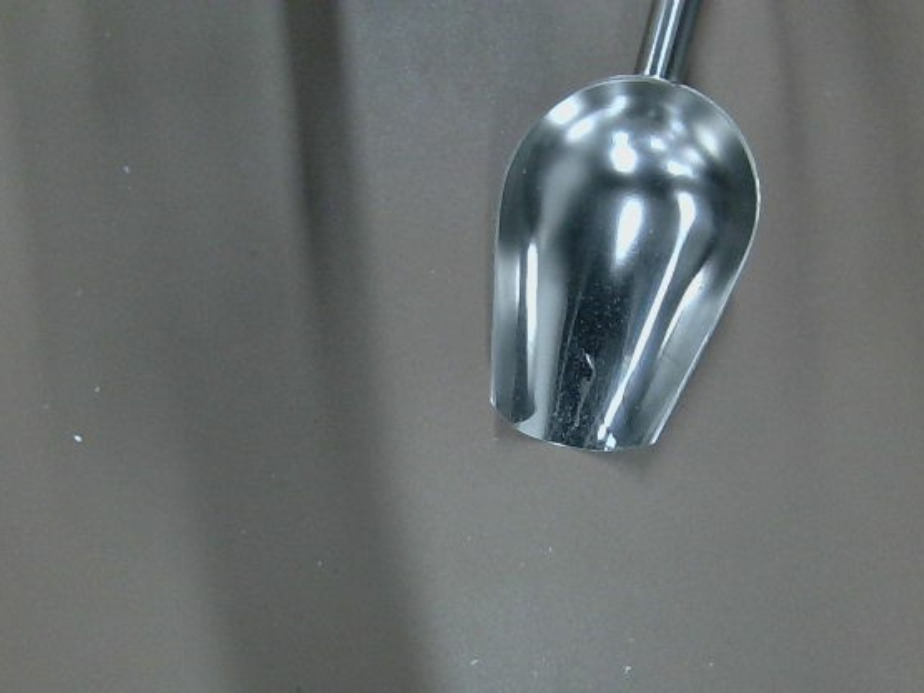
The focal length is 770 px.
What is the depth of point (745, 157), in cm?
29.0
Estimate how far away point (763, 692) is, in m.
0.342
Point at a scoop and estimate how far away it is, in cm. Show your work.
Location: (631, 199)
Edge pixels: (503, 197), (748, 246)
Apparent span = √((748 - 503)² + (246 - 197)²) = 250 px
Physical span ≈ 9.8 cm
Depth = focal length · physical span / apparent span = 770 · 9.8 / 250 = 30.2 cm
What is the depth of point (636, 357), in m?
0.313
